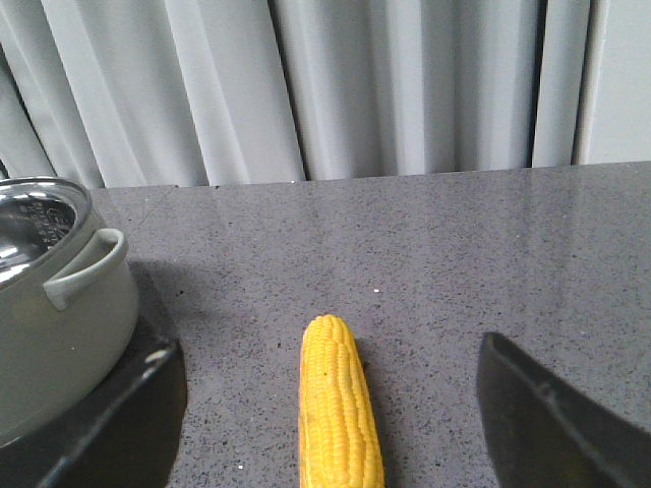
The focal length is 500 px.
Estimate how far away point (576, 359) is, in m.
0.375
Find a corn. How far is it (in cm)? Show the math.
Position in the image: (336, 408)
Opposite edges: (299, 402), (371, 400)
Apparent size = sqrt((371 - 299)^2 + (402 - 400)^2) = 72 px
Real size: about 4.7 cm
Depth = focal length * real size / apparent size = 500 * 4.7 / 72 = 32.6 cm
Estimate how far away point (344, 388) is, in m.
0.324
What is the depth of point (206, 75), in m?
0.659
